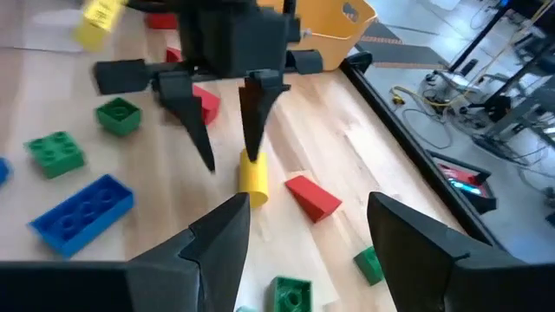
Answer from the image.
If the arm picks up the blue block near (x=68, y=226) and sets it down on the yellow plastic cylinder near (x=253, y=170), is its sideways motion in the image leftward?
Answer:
no
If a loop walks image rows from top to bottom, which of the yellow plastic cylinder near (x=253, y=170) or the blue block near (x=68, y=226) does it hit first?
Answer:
the yellow plastic cylinder
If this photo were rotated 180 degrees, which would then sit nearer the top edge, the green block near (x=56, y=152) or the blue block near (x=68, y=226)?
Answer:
the blue block
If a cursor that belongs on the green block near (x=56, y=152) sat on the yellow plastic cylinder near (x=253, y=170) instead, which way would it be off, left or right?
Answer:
right
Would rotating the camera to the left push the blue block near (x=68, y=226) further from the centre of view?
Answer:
no
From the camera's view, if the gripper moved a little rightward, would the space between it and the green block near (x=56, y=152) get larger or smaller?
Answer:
larger
